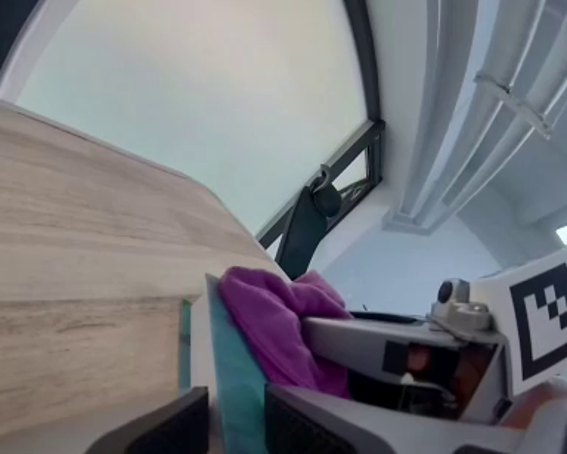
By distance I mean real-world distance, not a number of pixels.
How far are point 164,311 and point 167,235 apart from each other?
0.113 m

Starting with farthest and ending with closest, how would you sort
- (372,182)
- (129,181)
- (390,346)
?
(372,182), (129,181), (390,346)

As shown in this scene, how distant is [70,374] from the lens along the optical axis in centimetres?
5.4

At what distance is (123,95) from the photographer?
544mm

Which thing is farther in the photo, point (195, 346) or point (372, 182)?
point (372, 182)

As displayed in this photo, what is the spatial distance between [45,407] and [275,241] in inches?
64.42

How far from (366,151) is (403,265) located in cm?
169.2

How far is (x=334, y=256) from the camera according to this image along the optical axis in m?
2.384

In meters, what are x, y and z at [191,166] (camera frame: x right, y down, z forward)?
(-0.378, -0.270, 0.902)

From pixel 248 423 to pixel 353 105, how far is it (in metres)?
1.657

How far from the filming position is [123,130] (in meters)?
0.606

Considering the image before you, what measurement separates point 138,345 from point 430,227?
343.7cm

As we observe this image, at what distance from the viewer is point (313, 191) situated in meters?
1.019

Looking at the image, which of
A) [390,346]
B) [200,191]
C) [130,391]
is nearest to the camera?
[130,391]

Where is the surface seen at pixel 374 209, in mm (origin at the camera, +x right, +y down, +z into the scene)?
(964, -206, 2424)

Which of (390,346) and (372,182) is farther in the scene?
(372,182)

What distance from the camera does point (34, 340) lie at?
0.051 metres

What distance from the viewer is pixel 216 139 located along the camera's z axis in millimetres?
910

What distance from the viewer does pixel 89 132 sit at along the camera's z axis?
522mm

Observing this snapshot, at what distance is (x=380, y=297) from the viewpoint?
285.4 cm

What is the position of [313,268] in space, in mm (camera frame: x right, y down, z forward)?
(331, 434, 2393)

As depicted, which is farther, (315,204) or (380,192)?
(380,192)

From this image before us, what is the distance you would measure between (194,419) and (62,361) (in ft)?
0.224
